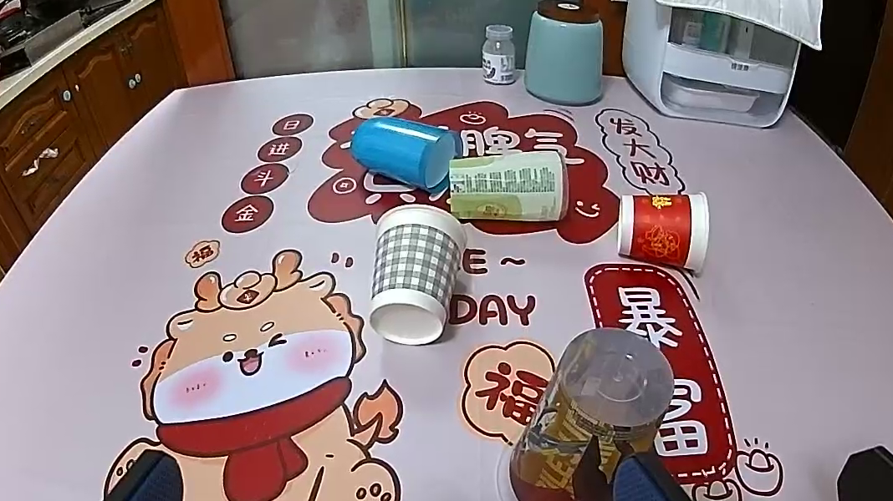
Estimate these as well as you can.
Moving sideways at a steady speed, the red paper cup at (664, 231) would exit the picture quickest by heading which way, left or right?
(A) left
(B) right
(B) right
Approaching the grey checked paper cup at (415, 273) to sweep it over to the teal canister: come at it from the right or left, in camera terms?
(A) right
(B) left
(B) left
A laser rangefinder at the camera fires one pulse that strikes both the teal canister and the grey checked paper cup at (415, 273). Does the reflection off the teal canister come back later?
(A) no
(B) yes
(B) yes
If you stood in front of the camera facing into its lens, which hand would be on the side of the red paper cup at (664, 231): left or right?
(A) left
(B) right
(A) left
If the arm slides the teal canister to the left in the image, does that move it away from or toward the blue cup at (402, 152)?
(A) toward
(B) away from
(A) toward
